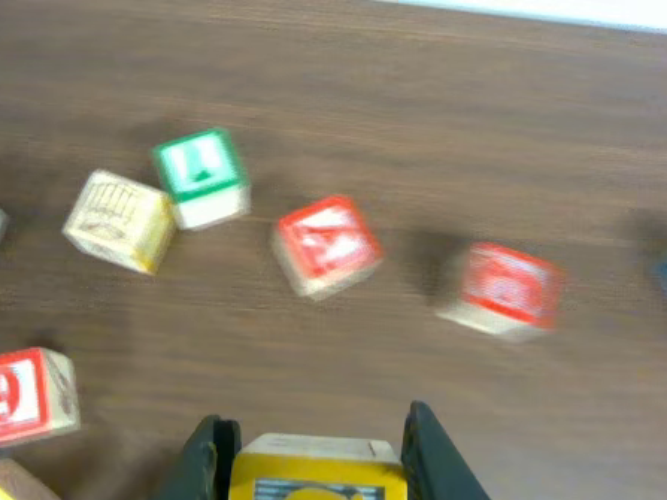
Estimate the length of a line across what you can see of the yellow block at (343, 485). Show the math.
Actual size ≈ 2.8 cm
Edge pixels: (232, 485), (406, 485)
Size in the image = 406 − 232 = 174 px
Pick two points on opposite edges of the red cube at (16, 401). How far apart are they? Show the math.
Actual size ≈ 3.3 cm
Edge pixels: (7, 354), (25, 440)
Size in the image = √((25 − 7)² + (440 − 354)²) = 88 px
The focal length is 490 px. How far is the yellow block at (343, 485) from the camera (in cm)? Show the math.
Depth = focal length × actual size / size in the image = 490 × 2.8 / 174 = 7.9 cm
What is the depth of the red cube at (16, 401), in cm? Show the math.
Depth = focal length × actual size / size in the image = 490 × 3.3 / 88 = 18.4 cm
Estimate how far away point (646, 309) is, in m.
0.246
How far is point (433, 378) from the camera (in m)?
0.226
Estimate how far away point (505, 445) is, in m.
0.220
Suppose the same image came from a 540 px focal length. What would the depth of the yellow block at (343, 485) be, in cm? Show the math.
Depth = focal length × actual size / size in the image = 540 × 2.8 / 174 = 8.7 cm
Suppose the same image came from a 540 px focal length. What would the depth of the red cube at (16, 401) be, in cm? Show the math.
Depth = focal length × actual size / size in the image = 540 × 3.3 / 88 = 20.2 cm
